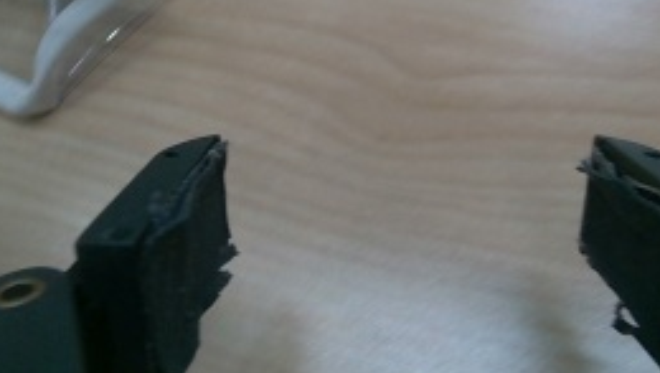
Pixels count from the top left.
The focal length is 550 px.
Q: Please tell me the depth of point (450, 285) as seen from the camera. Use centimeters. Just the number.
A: 12.6
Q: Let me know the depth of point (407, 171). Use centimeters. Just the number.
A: 14.4
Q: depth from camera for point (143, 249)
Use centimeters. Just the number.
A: 6.8
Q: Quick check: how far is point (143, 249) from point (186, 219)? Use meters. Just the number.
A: 0.010
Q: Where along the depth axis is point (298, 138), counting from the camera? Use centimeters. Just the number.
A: 15.4
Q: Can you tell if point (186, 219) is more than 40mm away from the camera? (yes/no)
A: yes
